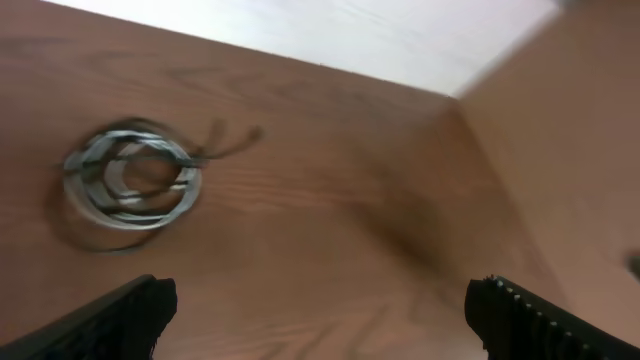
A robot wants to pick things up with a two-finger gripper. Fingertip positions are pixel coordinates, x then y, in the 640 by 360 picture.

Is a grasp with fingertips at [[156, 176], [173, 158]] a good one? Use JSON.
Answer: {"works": false, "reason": "finger_hits_object"}

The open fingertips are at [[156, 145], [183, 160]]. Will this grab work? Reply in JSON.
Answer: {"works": false, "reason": "too_narrow"}

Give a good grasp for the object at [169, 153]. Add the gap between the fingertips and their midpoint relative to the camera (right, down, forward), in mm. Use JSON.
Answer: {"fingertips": [[160, 167], [180, 140]], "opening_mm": 54, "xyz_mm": [-210, -37, 448]}

